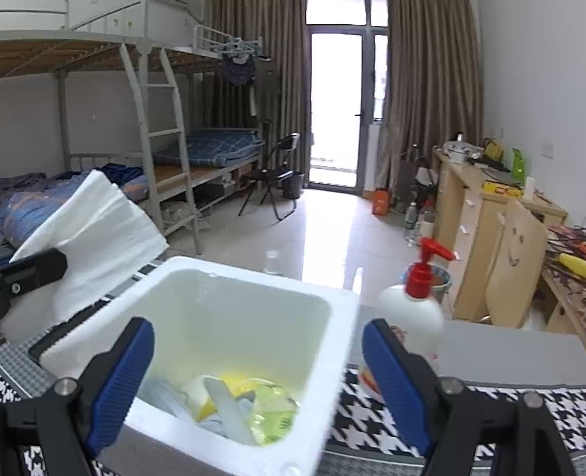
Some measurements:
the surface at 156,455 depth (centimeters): 12.6
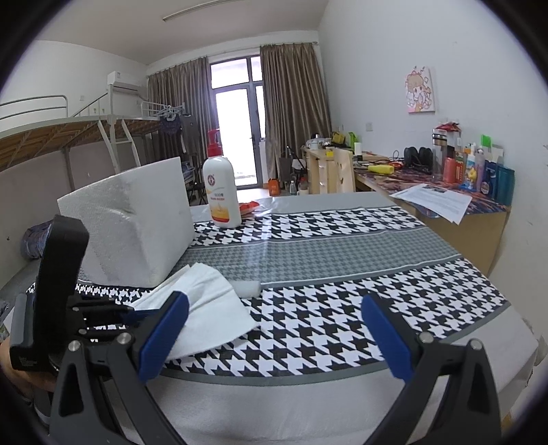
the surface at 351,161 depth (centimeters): 81.5
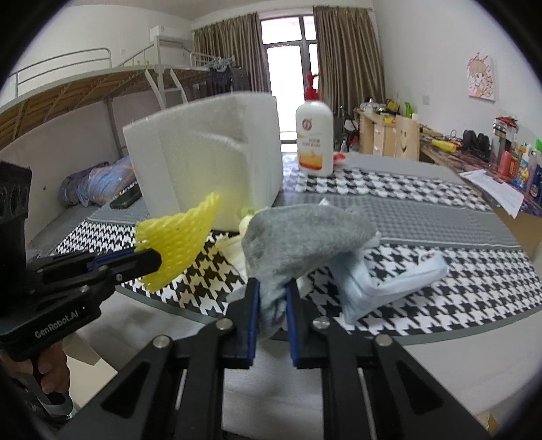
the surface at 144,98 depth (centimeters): 215.0
